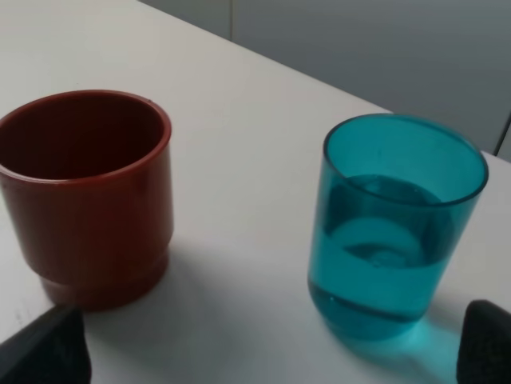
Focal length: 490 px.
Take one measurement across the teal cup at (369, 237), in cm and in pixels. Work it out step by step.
True span ≈ 11.4 cm
Edges: (330, 321), (425, 120)
Span in pixels = sqrt((425 - 330)^2 + (321 - 120)^2) = 222 px
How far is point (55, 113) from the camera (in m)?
0.244
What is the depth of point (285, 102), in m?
0.454
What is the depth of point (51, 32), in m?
0.549
